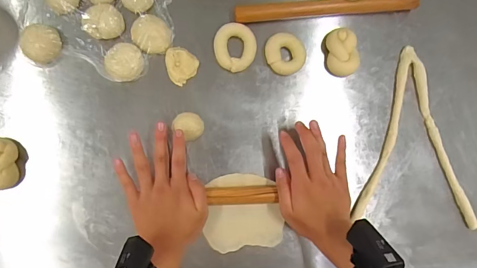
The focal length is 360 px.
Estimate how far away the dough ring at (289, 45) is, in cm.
56.7
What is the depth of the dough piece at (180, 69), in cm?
55.0
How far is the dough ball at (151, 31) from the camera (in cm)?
54.1
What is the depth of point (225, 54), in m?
0.553
